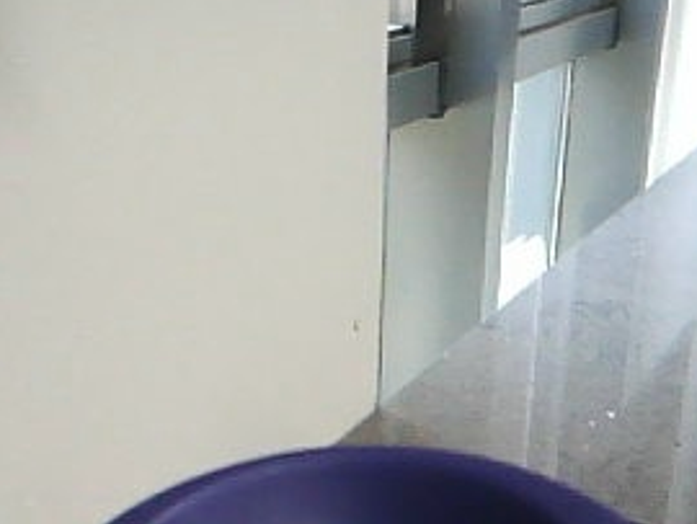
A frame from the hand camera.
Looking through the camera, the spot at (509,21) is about 61 in away.
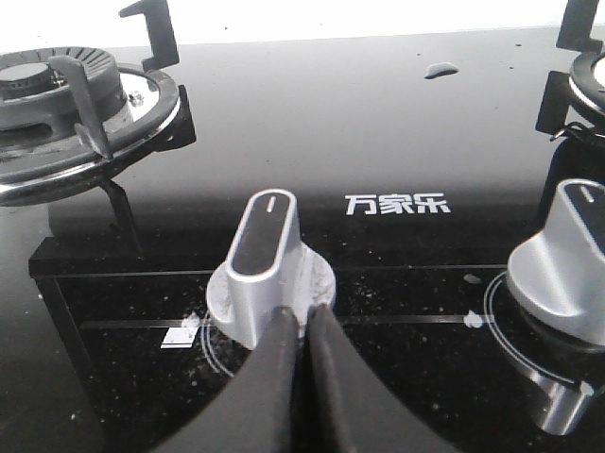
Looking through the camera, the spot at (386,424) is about 3 in away.
